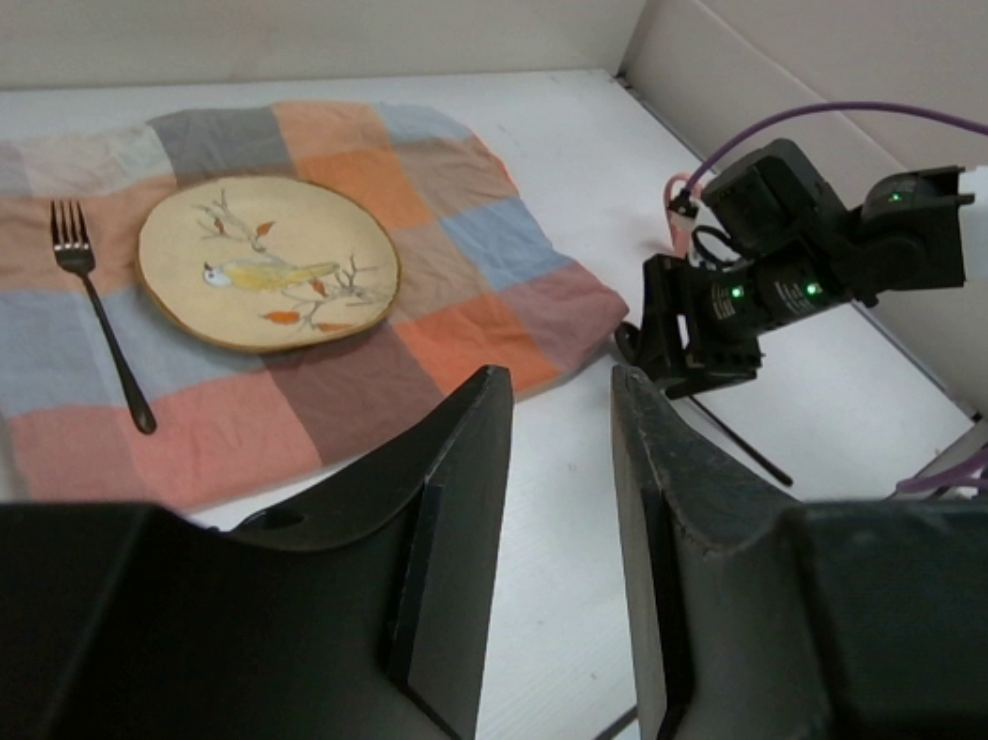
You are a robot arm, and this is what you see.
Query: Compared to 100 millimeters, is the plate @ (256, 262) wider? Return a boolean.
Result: True
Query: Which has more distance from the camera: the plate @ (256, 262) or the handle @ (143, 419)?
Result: The plate.
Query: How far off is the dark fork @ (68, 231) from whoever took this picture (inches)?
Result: 21.1 inches.
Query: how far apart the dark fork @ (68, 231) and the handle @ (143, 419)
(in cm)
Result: 17.6 centimeters.
